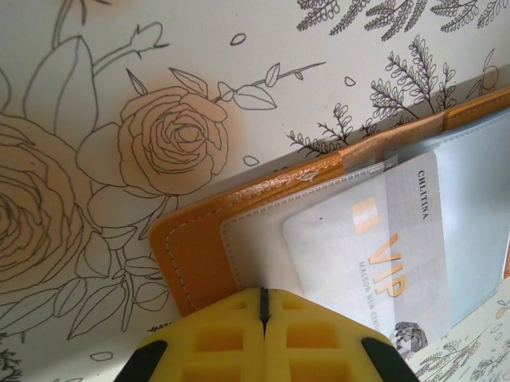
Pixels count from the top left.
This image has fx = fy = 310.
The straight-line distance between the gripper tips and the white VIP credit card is 38 millimeters.
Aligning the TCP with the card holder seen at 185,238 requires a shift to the left.
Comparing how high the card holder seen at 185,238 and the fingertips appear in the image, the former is higher.
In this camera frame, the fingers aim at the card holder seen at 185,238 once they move up.
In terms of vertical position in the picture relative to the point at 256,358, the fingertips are further up.
